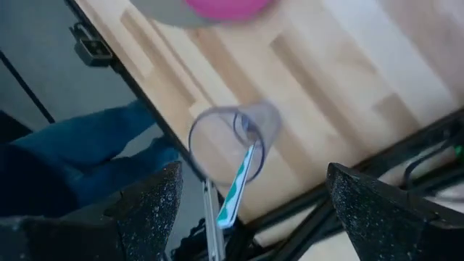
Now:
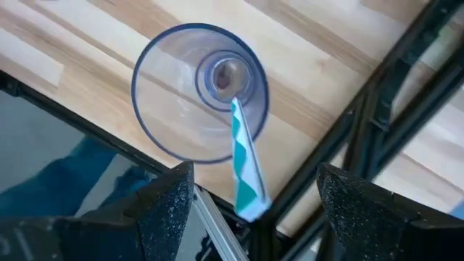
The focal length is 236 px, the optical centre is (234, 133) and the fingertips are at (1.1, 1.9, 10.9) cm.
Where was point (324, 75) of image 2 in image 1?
[327, 145]
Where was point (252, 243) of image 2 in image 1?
[231, 240]
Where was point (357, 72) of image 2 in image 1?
[351, 154]
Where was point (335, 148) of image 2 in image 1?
[310, 203]
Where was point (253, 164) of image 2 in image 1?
[236, 199]
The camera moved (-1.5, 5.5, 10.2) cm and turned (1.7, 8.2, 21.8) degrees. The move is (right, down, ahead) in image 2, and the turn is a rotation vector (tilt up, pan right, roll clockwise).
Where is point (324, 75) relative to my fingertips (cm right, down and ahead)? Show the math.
Same point in image 1: (327, 145)
Lens distortion: small
Without the rotation = (327, 145) rotated by (-1.7, -8.2, -21.8) degrees = (290, 124)
Disparity in y = 124 − 75 = 49 px
Pixels from centre = 124 − 133 = -9 px
Depth = (focal length × move down − pixels from centre × move ahead) ÷ disparity = (236 × 5.5 − (-9) × 10.2) ÷ 49 = (1298 − (-91.8)) ÷ 49 = 1389.8 ÷ 49 = 28.4 cm
Right of the camera = (x − centre x) × depth ÷ focal length = (324 − 234) × 28.4 ÷ 236 = 10.8 cm
Down from the camera = (y − centre y) × depth ÷ focal length = (75 − 133) × 28.4 ÷ 236 = -7.0 cm
Offset = (right, down, depth) − fingertips = (10.8, -7.0, 28.4) − (1.1, 1.9, 10.9) = (9.7, -8.9, 17.5) cm
Between the fingers? no
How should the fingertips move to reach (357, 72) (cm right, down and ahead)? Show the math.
Same point in image 1: (351, 154)
Lens distortion: small
Without the rotation = (351, 154) rotated by (-1.7, -8.2, -21.8) degrees = (313, 123)
Disparity in y = 123 − 72 = 51 px
Pixels from centre = 123 − 133 = -10 px
Depth = (focal length × move down − pixels from centre × move ahead) ÷ disparity = (236 × 5.5 − (-10) × 10.2) ÷ 51 = (1298 − (-102)) ÷ 51 = 1400 ÷ 51 = 27.5 cm
Right of the camera = (x − centre x) × depth ÷ focal length = (357 − 234) × 27.5 ÷ 236 = 14.3 cm
Down from the camera = (y − centre y) × depth ÷ focal length = (72 − 133) × 27.5 ÷ 236 = -7.1 cm
Offset = (right, down, depth) − fingertips = (14.3, -7.1, 27.5) − (1.1, 1.9, 10.9) = (13.2, -9.0, 16.6) cm
Between the fingers? no
